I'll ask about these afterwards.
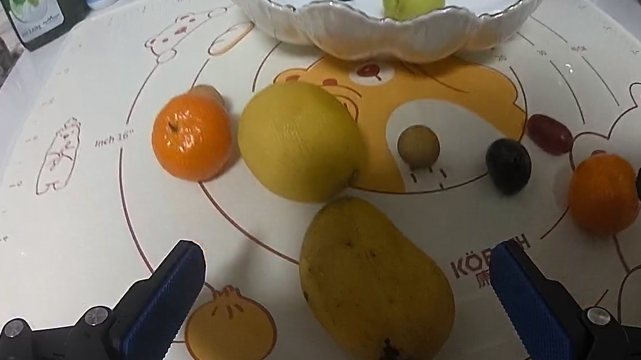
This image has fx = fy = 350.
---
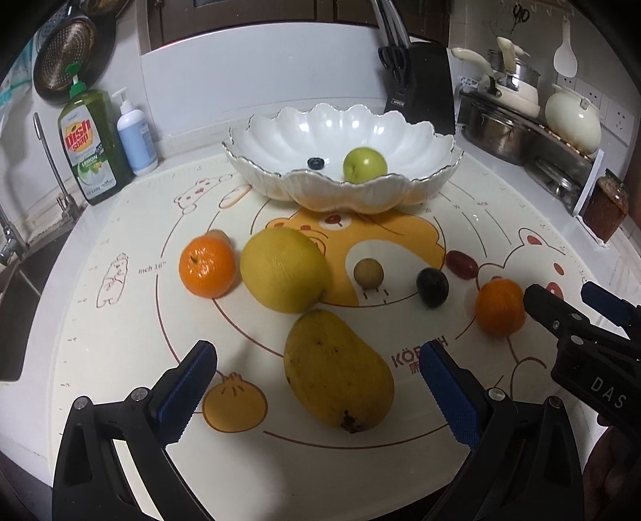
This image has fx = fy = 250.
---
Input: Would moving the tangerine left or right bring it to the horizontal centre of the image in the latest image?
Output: left
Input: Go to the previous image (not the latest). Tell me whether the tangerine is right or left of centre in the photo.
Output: right
